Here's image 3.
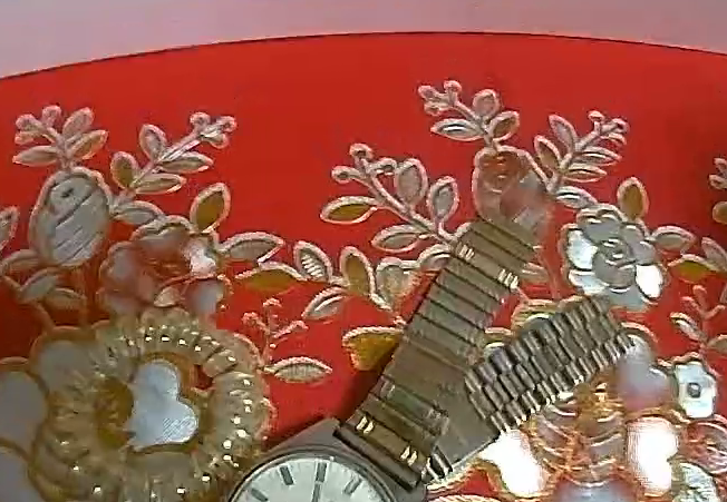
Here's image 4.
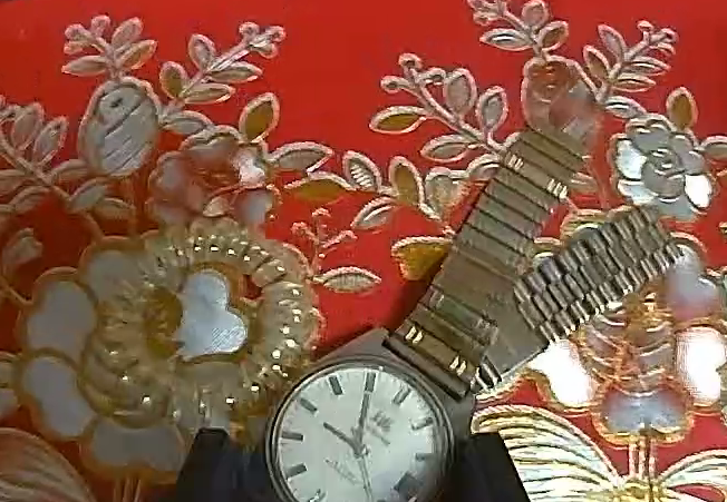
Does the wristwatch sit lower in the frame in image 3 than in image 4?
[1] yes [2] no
1
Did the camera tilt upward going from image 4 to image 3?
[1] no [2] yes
2
